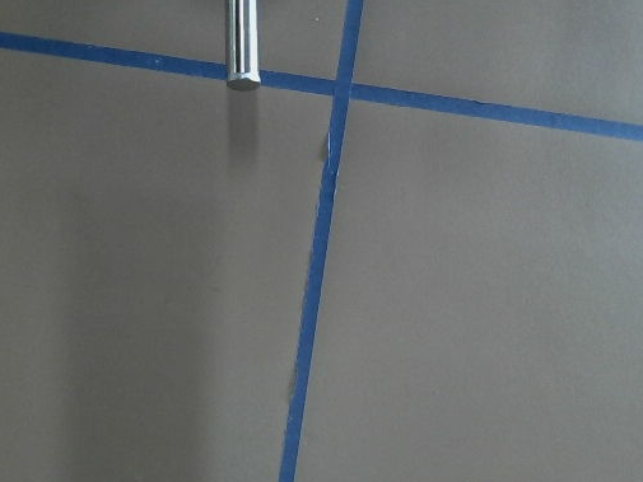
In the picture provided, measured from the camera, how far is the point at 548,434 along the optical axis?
39.1cm

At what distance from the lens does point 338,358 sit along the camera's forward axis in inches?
15.08

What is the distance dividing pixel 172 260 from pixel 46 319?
0.293 ft

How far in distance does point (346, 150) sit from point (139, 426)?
22.4cm

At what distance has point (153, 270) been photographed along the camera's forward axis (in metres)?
0.376

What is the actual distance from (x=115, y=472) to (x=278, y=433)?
0.357ft

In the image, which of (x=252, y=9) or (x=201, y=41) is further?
(x=201, y=41)

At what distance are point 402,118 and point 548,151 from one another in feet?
0.319

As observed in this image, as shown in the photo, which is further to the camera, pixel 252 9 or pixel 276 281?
pixel 276 281

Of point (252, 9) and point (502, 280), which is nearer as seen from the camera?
point (252, 9)

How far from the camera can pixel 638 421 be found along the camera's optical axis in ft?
1.293

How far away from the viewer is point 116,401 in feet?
1.235

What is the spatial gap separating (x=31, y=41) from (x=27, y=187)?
9.2 cm

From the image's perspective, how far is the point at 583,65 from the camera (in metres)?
0.387

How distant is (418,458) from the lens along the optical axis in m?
0.387

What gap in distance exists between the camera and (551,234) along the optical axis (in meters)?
0.388

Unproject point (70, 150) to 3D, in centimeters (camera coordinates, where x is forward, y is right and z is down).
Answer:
(37.1, -15.9, -5.7)

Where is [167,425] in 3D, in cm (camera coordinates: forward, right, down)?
(37.9, -10.0, 12.0)

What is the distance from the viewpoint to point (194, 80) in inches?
14.74

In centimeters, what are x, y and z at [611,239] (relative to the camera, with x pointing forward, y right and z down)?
(39.0, 19.1, -0.1)

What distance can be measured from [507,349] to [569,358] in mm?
42
